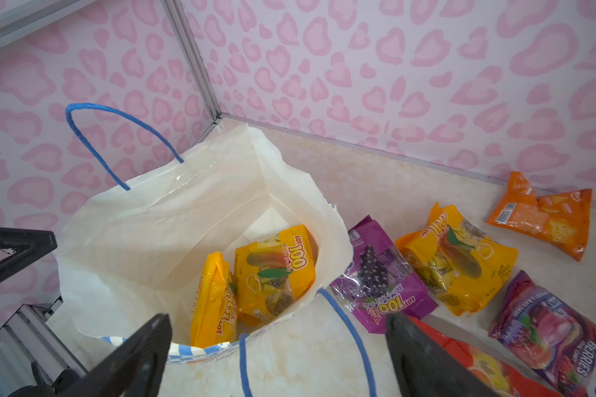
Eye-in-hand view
which direction should the gripper slide sideways so it gets closer to the red snack packet at <502, 378>? right
Would the yellow mango packet at <460, 262> be too far for the gripper if its fingertips can move just 40 inches? no
When the red snack packet at <502, 378> is moved to the yellow mango packet at <460, 262>, is the motion up or down in the image? up
Quick check: if the gripper pushes 3 inches straight ahead, do the fingertips stop short of the red snack packet at <502, 378>? yes
